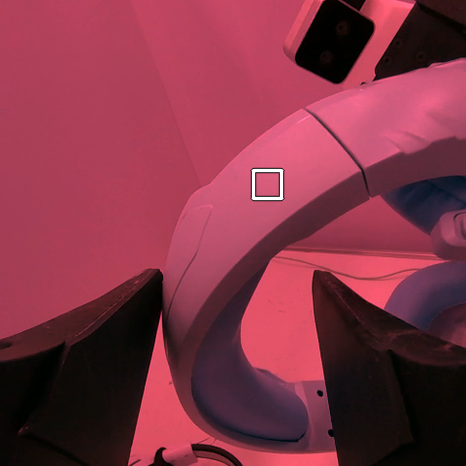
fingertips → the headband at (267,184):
6.1cm
